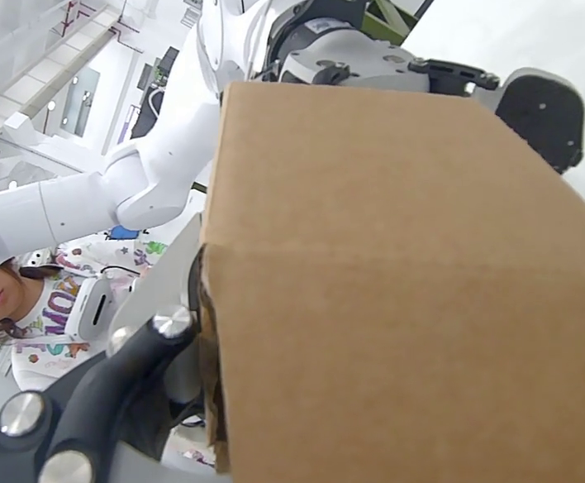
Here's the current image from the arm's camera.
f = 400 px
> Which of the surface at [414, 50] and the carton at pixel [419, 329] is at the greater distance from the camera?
For the surface at [414, 50] versus the carton at pixel [419, 329], the deeper object is the surface at [414, 50].
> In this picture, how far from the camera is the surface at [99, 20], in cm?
In this image, the depth of the surface at [99, 20] is roughly 584.2 centimetres.
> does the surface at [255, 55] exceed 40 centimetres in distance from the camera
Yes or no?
no
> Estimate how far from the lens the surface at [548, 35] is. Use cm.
From the lens, the surface at [548, 35] is about 33.5 centimetres away.
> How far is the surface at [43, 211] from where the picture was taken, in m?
Seen from the camera, the surface at [43, 211] lies at a depth of 0.482 metres.
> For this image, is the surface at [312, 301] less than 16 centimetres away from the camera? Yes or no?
yes
